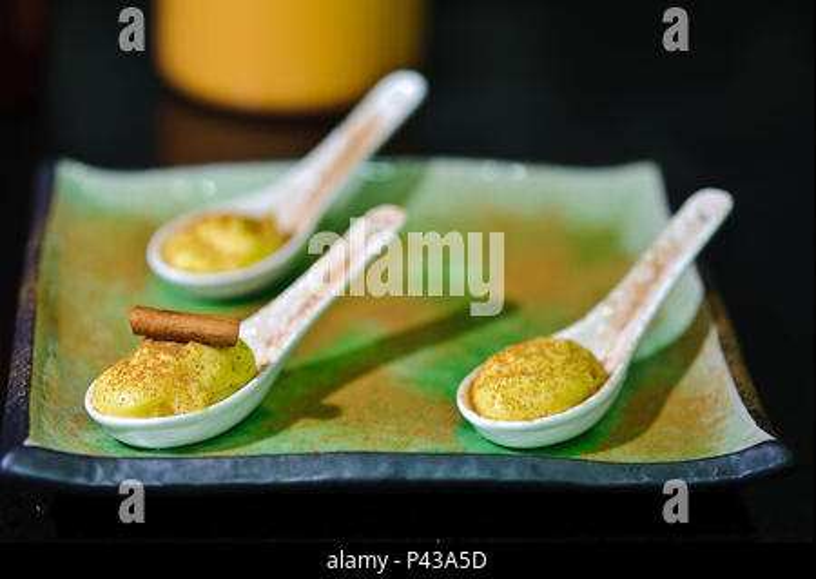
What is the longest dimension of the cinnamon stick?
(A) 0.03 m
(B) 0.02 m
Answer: A
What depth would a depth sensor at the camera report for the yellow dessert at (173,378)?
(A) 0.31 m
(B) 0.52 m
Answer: B
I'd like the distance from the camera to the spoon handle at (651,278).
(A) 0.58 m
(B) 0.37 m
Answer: A
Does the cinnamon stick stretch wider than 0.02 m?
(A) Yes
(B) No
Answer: B
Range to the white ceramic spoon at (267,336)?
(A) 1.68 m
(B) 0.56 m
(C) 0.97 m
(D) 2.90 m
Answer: B
